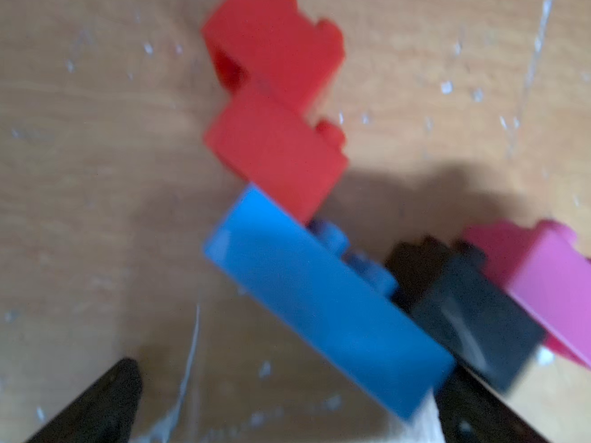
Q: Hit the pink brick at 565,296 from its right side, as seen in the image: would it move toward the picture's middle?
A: yes
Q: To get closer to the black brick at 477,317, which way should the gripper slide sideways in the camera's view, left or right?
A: right
